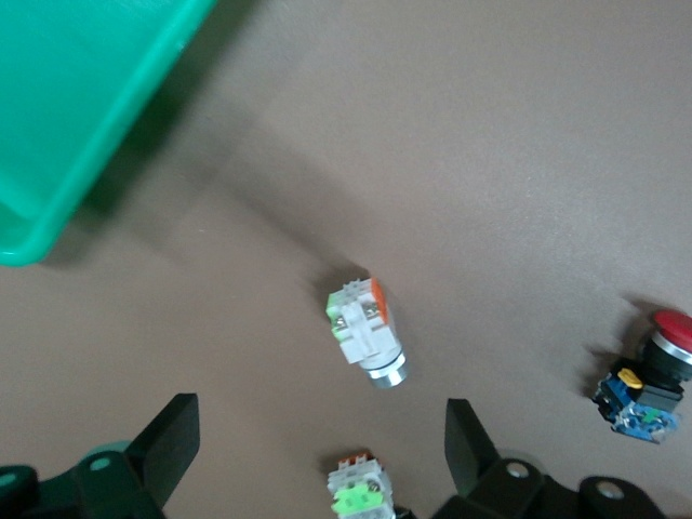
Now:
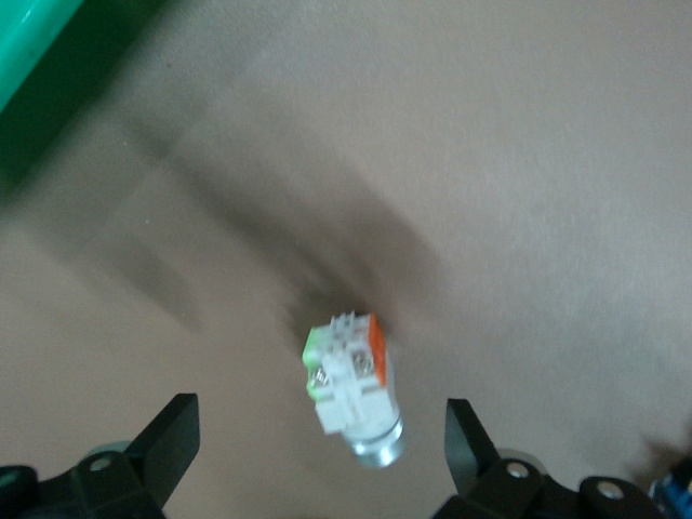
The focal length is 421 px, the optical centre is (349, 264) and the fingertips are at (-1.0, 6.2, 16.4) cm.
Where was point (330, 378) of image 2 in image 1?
[348, 322]
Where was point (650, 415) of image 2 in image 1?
[588, 329]
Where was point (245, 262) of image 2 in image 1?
[277, 252]
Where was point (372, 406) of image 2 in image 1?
[380, 339]
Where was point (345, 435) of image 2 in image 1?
[363, 364]
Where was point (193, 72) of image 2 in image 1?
[226, 121]
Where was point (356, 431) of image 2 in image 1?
[371, 361]
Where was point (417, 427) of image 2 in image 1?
[417, 359]
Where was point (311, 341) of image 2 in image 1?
[331, 300]
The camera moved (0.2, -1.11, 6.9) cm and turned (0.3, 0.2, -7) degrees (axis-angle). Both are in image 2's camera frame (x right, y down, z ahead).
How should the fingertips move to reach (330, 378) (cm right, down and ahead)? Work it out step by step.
Same point in image 1: (348, 322)
Lens distortion: small
Without the rotation = (348, 322) rotated by (-0.3, -0.2, 7) degrees = (339, 324)
Disparity in y = 324 - 378 = -54 px
Pixels from centre = 324 - 264 = 60 px
Depth = (focal length * move down - pixels from centre * move ahead) / disparity = (421 * (-1.11) - 60 * 6.9) / (-54) = (-467.31 - 414) / (-54) = -881.31 / (-54) = 16.3 cm
Right of the camera = (x - centre x) * depth / focal length = (330 - 349) * 16.3 / 421 = -0.7 cm
Down from the camera = (y - centre y) * depth / focal length = (378 - 264) * 16.3 / 421 = 4.4 cm
From the fingertips = (right, down, depth) - fingertips = (-0.7, 4.4, 16.3) - (-1.0, 6.2, 16.4) = (0.3, -1.8, -0.1) cm
Would the fingertips close on that exact spot? maybe
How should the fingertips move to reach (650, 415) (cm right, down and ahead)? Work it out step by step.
Same point in image 1: (588, 329)
Lens distortion: small
Without the rotation = (588, 329) rotated by (-0.3, -0.2, 7) degrees = (576, 360)
Disparity in x = 576 - 650 = -74 px
Pixels from centre = 576 - 349 = 227 px
Depth = (focal length * move right - pixels from centre * move ahead) / disparity = (421 * 0.2 - 227 * 6.9) / (-74) = (84.2 - 1566.3) / (-74) = -1482.1 / (-74) = 20.0 cm
Right of the camera: about 14.5 cm
Down from the camera: about 7.3 cm
From the fingertips = (right, down, depth) - fingertips = (14.5, 7.3, 20.0) - (-1.0, 6.2, 16.4) = (15.5, 1.1, 3.6) cm
Would the fingertips close on that exact spot? no
